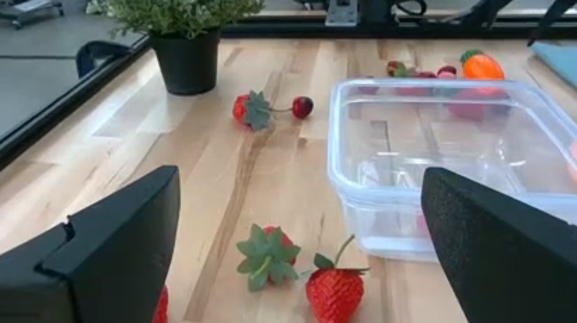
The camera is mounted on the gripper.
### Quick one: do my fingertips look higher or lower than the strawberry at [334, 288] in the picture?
higher

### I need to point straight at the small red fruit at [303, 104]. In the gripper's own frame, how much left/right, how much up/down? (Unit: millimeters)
right by 32 millimeters / down by 105 millimeters

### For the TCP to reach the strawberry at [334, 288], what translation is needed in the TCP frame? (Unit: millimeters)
right by 30 millimeters / down by 128 millimeters / forward by 108 millimeters

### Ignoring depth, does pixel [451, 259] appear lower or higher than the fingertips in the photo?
lower

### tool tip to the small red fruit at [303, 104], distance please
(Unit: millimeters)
approximately 369 millimeters

